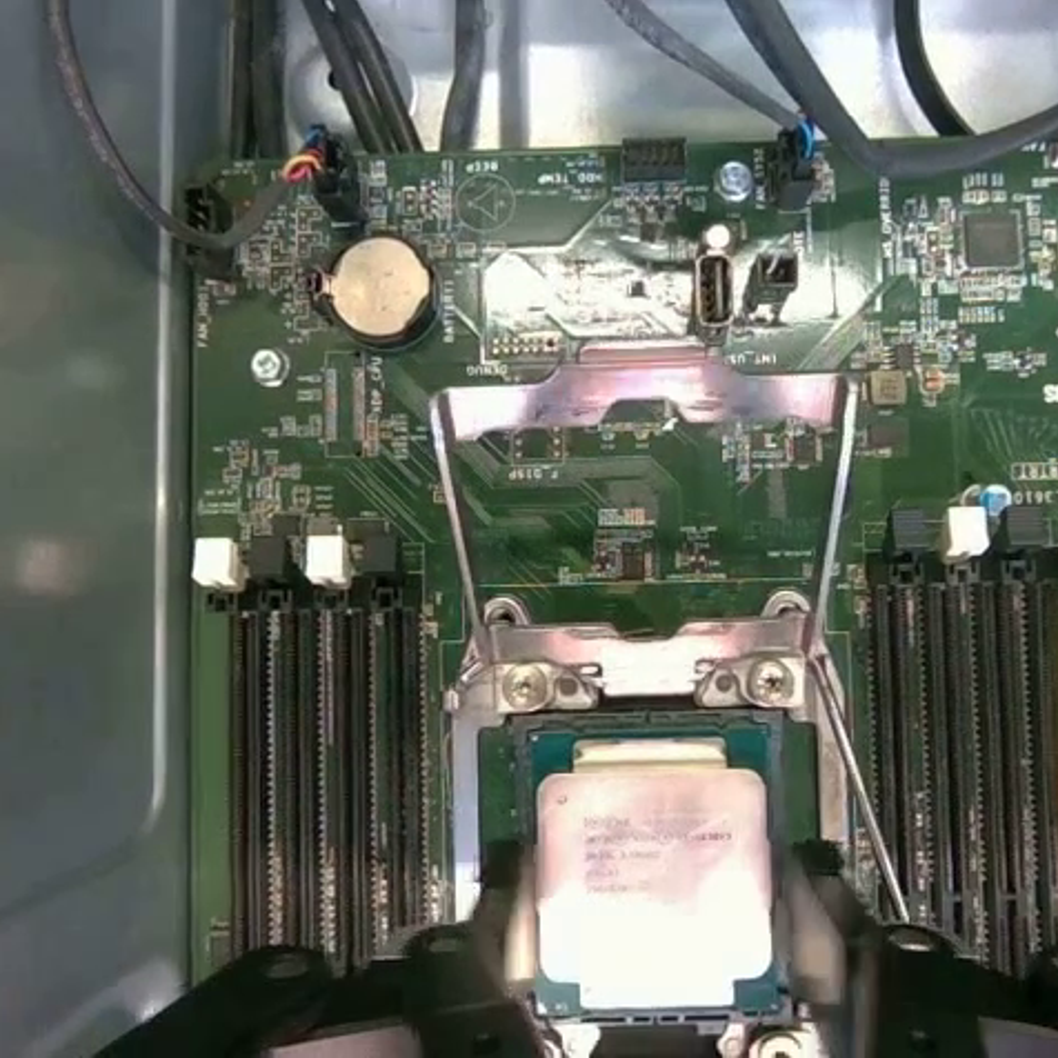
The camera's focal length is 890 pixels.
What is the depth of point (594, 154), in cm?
17.9
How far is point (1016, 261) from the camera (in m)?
0.175
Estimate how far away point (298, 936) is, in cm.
16.8
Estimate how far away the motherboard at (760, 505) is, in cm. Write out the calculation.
True size ≈ 16.9 cm
Endpoints: (748, 1016), (770, 139)
Apparent size = √((770 - 748)² + (1016 - 139)²) = 877 px
Distance from the camera = focal length × true size / apparent size = 890 × 16.9 / 877 = 17.2 cm
